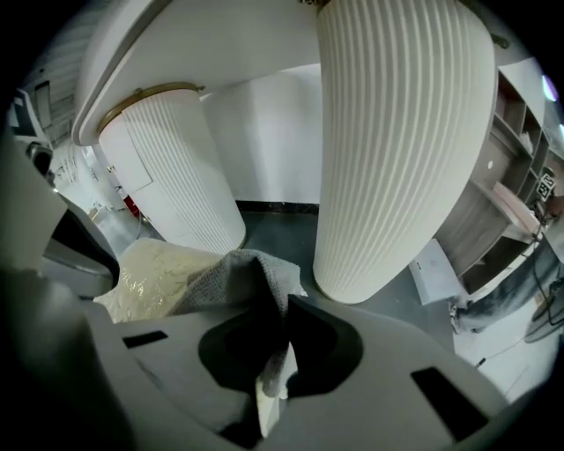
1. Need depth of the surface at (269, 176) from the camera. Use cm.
Roughly 71.5 cm.
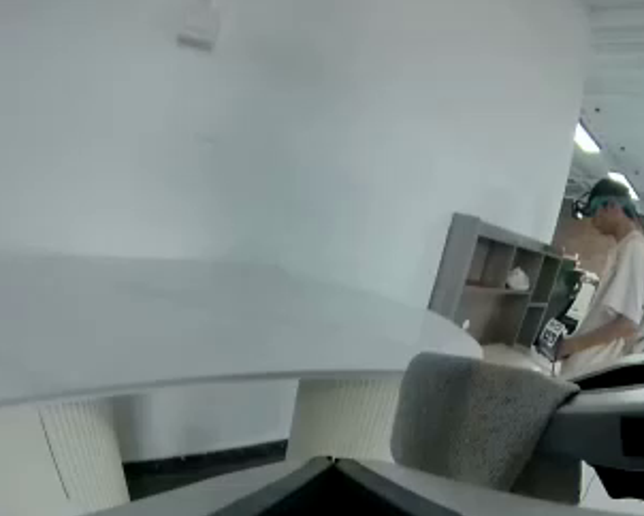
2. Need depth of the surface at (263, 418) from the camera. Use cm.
Roughly 107.0 cm.
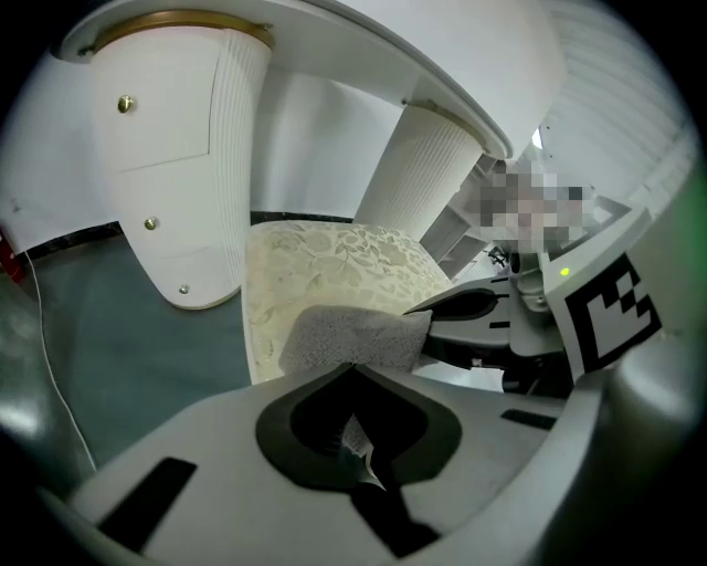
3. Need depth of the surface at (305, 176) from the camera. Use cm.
Roughly 72.3 cm.
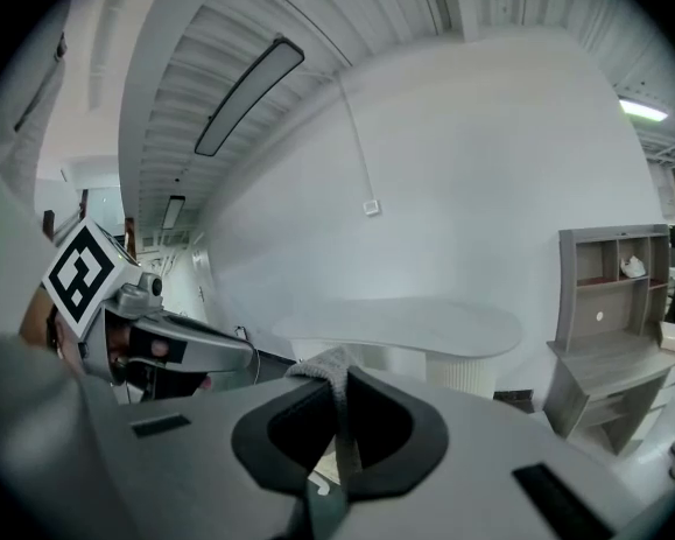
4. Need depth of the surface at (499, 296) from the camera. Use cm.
Roughly 70.8 cm.
